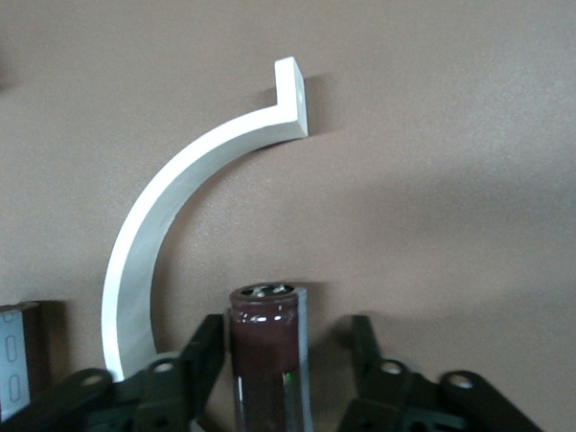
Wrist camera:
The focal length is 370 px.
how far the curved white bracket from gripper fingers approx. 6.5 centimeters
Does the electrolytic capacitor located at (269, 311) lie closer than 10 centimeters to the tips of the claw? yes
